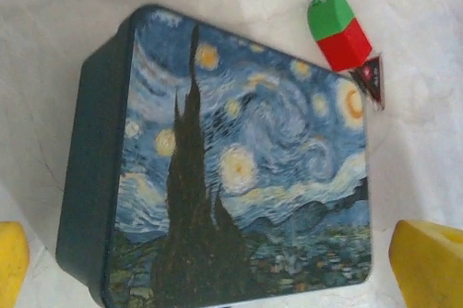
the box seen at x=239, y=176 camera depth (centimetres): 17
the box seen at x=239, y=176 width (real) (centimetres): 13
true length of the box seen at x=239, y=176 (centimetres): 18
